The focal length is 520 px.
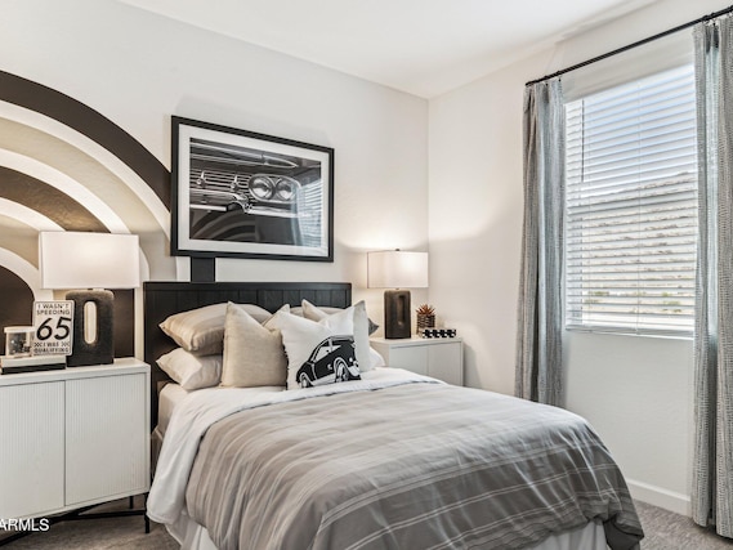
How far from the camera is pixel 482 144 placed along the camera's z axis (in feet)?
12.8

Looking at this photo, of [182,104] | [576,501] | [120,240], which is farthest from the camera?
[182,104]

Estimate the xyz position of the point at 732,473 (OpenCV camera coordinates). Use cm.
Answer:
(168, 91, 240)

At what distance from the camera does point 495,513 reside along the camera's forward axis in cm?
166

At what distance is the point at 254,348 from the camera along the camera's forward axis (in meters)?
2.58

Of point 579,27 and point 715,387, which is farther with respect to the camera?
point 579,27

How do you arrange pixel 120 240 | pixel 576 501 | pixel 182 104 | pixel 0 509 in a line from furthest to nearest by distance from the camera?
pixel 182 104, pixel 120 240, pixel 0 509, pixel 576 501

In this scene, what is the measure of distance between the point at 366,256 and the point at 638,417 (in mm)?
2064

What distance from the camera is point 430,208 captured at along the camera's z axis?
4334 mm

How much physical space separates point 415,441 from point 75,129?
2381mm

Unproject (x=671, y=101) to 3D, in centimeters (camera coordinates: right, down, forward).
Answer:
(165, -94, 282)

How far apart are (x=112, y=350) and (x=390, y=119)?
2.65 meters

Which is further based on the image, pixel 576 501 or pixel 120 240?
pixel 120 240

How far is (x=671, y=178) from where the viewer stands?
2.82 m

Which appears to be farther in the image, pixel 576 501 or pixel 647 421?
pixel 647 421

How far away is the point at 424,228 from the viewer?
14.2ft

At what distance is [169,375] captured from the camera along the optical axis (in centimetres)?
285

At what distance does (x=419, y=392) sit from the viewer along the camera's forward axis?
2.50 m

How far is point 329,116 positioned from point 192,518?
2.74 metres

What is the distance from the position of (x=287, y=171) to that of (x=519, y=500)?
8.24ft

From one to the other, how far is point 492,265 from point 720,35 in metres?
1.86

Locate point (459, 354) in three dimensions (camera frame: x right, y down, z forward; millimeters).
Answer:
(703, 606, 3962)

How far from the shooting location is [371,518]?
144 centimetres
